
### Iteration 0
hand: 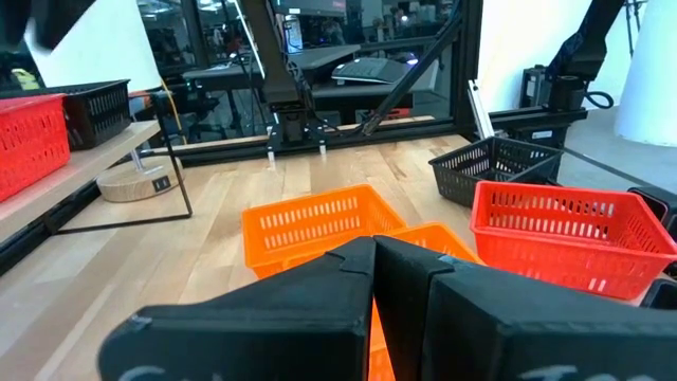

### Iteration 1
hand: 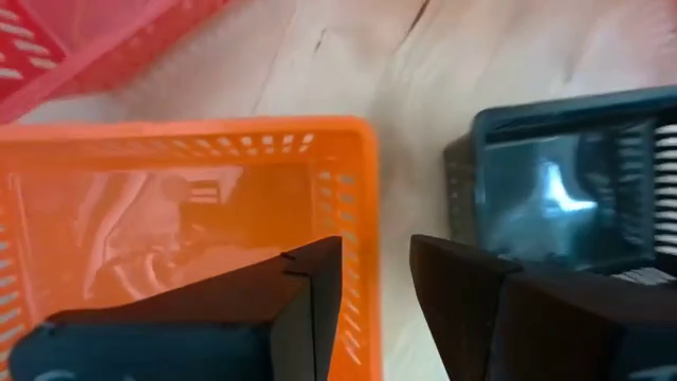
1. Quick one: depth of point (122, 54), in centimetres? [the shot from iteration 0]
48.2 centimetres
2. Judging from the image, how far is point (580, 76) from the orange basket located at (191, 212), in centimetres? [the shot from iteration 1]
25.7 centimetres
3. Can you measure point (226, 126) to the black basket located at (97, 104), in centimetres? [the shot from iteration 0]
314.8 centimetres
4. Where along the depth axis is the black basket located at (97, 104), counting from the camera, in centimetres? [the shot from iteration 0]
32.3 centimetres
